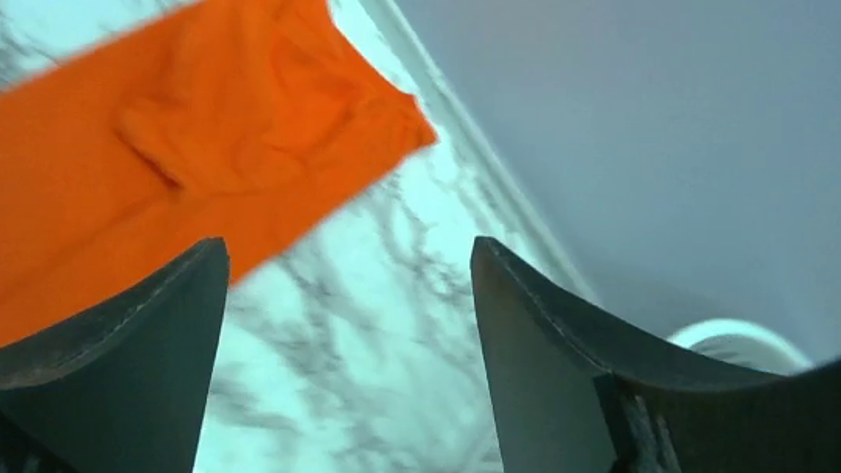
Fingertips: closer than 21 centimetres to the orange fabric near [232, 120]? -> No
